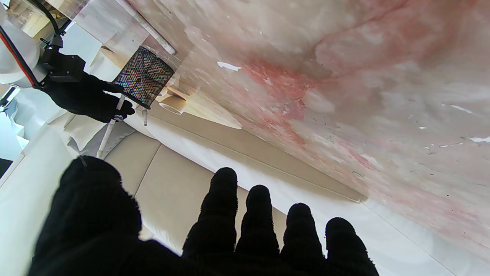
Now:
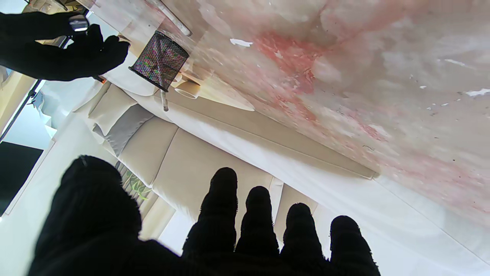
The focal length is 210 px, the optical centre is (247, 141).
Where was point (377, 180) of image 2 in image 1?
[365, 203]
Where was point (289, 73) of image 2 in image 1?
[279, 99]
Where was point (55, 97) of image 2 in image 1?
[30, 106]
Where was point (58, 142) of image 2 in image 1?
[28, 156]
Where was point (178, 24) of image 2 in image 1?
[163, 42]
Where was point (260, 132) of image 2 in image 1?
[246, 151]
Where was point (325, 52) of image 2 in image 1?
[318, 84]
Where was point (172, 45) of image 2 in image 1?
[157, 62]
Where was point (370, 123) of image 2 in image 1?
[362, 153]
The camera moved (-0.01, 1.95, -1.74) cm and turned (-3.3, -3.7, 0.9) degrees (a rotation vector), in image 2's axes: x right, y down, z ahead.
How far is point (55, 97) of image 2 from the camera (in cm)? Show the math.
Match in image 1: (30, 106)
Lens distortion: small
Corrected for the turn = (30, 106) rotated by (3.3, 3.7, -0.9) degrees = (54, 99)
Parallax in y = 99 - 97 = 2 px, too small to triangulate
Estimated depth: about 169.0 cm
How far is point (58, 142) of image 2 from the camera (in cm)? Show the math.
Match in image 1: (28, 156)
Lens distortion: small
Corrected for the turn = (28, 156) rotated by (3.3, 3.7, -0.9) degrees = (55, 146)
Parallax in y = 146 - 142 = 4 px, too small to triangulate
Estimated depth: about 84.7 cm
